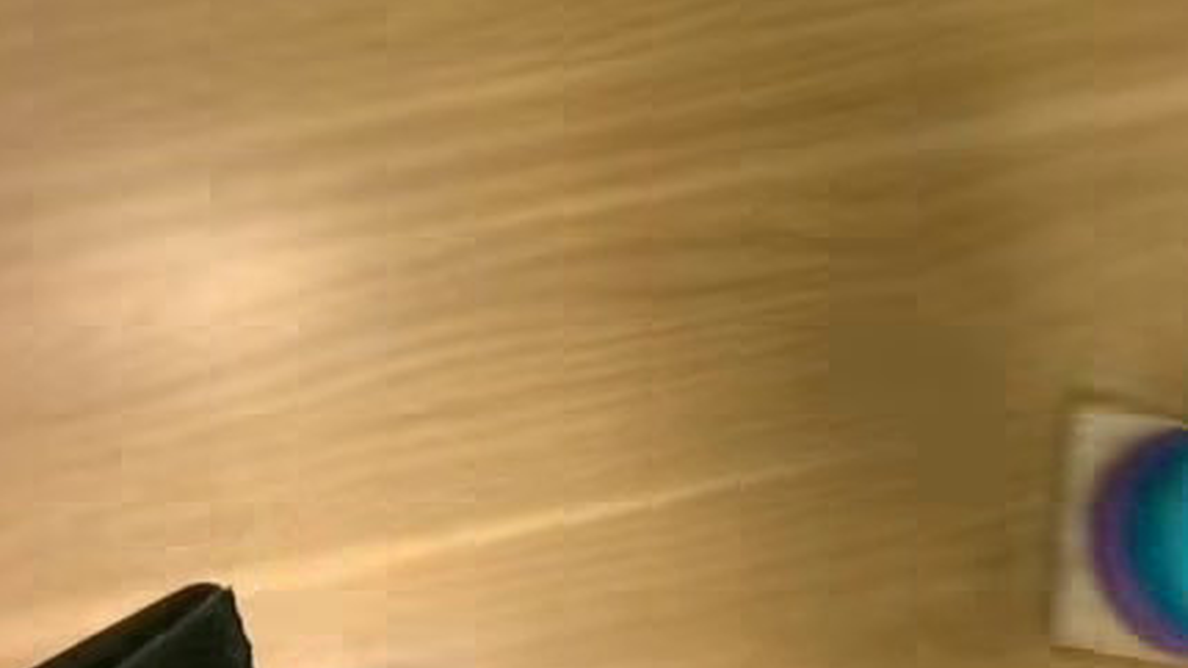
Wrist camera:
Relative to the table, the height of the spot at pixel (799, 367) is 0.0 cm.
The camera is 38.2 cm above the table.
